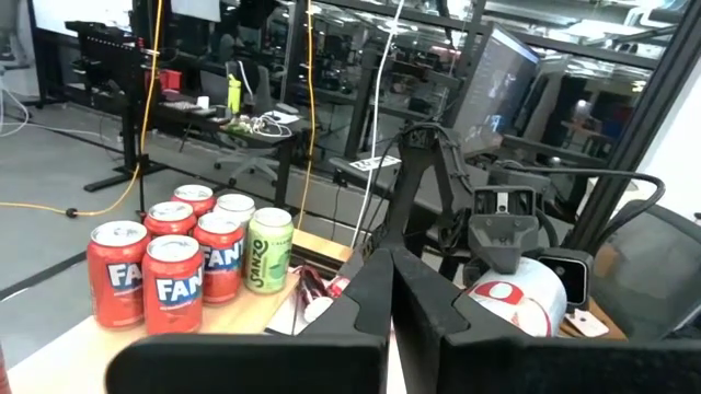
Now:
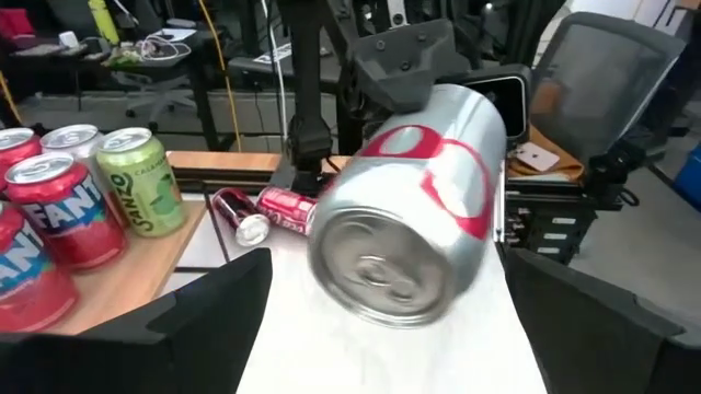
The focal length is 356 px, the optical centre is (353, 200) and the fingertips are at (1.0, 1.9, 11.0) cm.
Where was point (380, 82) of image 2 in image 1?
[487, 248]
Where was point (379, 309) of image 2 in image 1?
out of view
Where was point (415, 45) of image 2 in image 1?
[511, 227]
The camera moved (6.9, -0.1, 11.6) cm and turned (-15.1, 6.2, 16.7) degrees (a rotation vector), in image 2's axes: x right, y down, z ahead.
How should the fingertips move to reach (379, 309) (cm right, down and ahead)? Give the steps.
Same point in image 1: out of view, so can't triangulate
Depth by eye ≈ 14.0 cm
Right of the camera = (x − centre x) × depth / focal length = (379 − 353) × 14.0 / 356 = 1.0 cm
Down from the camera = (y − centre y) × depth / focal length = (309 − 200) × 14.0 / 356 = 4.3 cm
From the fingertips = (right, down, depth) − fingertips = (1.0, 4.3, 14.0) − (1.0, 1.9, 11.0) = (0.0, 2.4, 3.0) cm
Is that point where the fingertips would close? no
